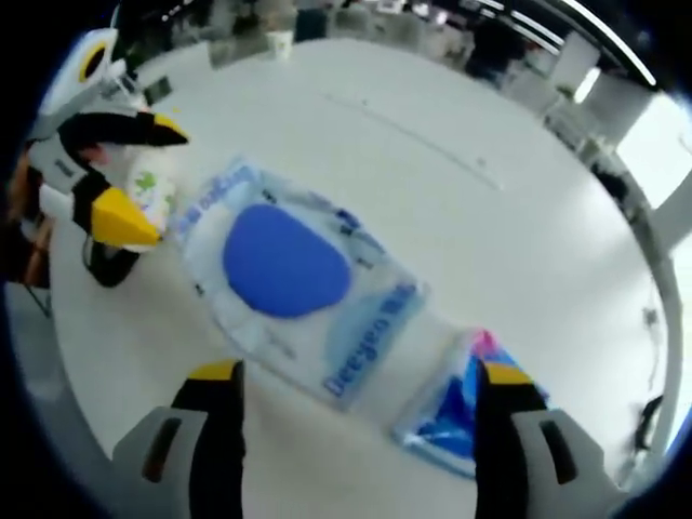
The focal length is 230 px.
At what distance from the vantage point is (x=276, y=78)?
0.332 metres

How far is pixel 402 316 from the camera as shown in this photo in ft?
0.459

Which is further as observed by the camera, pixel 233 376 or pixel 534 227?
pixel 534 227

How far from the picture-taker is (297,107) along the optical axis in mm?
276

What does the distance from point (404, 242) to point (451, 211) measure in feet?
0.234

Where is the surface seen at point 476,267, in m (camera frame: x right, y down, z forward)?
(0.112, 0.003, 0.195)

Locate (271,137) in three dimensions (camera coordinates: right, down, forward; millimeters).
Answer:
(-104, -155, 239)

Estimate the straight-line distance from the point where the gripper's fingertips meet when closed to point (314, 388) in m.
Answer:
0.043

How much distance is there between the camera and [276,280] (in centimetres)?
15.3

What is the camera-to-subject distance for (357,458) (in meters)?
0.119

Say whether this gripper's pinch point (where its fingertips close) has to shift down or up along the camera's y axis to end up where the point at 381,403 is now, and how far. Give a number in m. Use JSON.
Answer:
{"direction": "down", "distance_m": 0.043}

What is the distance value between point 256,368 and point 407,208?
0.619ft

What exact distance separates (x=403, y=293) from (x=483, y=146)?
309 mm

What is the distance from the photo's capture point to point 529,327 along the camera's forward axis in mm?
176

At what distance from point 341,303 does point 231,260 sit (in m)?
0.089

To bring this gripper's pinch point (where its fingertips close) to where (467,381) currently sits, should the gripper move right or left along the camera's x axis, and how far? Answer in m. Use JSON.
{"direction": "right", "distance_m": 0.058}

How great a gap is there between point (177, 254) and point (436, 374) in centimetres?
24.2

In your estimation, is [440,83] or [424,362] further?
[440,83]

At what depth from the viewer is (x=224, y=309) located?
0.140m

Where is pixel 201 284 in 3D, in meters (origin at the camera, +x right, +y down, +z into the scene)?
(-0.117, 0.016, 0.145)

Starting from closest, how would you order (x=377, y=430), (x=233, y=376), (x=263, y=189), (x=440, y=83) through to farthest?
(x=233, y=376) → (x=377, y=430) → (x=263, y=189) → (x=440, y=83)

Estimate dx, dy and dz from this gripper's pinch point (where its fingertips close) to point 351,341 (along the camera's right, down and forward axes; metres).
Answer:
(-0.014, -0.007, 0.012)

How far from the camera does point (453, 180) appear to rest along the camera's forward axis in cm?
24.3

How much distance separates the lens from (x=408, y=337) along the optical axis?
16.2 centimetres

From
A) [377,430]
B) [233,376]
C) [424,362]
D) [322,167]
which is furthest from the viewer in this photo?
[322,167]

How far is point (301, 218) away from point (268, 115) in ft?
0.692

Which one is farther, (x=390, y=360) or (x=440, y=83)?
(x=440, y=83)
